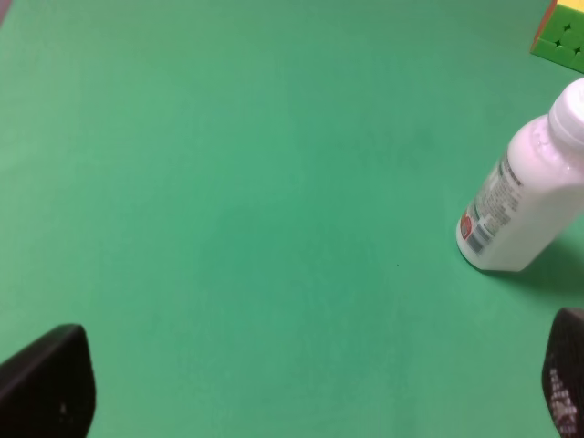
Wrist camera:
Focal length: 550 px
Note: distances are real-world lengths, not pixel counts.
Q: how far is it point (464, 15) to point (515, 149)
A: My estimate is 34.7 cm.
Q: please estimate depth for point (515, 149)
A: Point (515, 149) sits about 33.6 cm away.
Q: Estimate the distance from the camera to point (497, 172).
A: Estimated at 35.3 cm.
